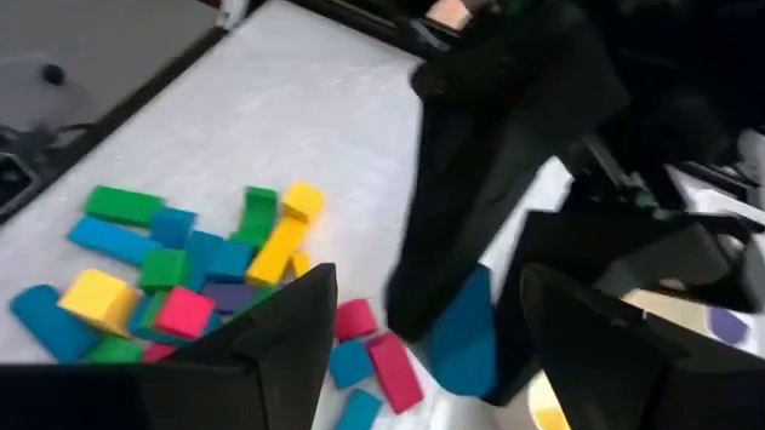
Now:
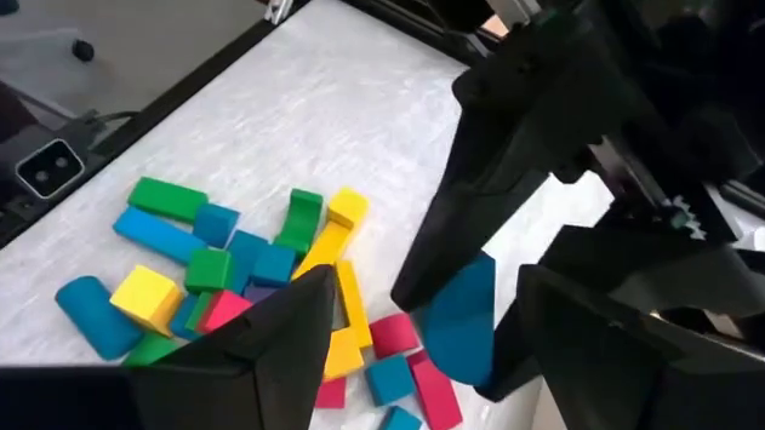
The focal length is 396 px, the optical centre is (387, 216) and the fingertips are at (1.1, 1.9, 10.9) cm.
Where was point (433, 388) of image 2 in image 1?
[392, 368]
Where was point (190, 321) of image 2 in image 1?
[145, 321]
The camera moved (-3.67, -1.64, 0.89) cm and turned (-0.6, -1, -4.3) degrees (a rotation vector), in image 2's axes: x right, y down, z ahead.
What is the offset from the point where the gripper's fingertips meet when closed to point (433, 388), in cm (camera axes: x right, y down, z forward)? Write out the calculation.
Match in image 1: (392, 368)
Lens distortion: small
With the camera's turn undone = (392, 368) rotated by (0.6, 1, 4.3) degrees = (388, 363)
Disparity in x = 388 - 433 = -45 px
Pixels from centre = 388 - 387 = 1 px
Depth = (focal length × move right - pixels from centre × move ahead) / disparity = (396 × (-3.67) - 1 × 0.89) / (-45) = (-1453.32 - 0.89) / (-45) = -1454.21 / (-45) = 32.3 cm
Right of the camera = (x - centre x) × depth / focal length = (433 - 387) × 32.3 / 396 = 3.8 cm
Down from the camera = (y - centre y) × depth / focal length = (388 - 216) × 32.3 / 396 = 14.0 cm
Offset = (right, down, depth) - fingertips = (3.8, 14.0, 32.3) - (1.1, 1.9, 10.9) = (2.7, 12.1, 21.4) cm
Between the fingers? no
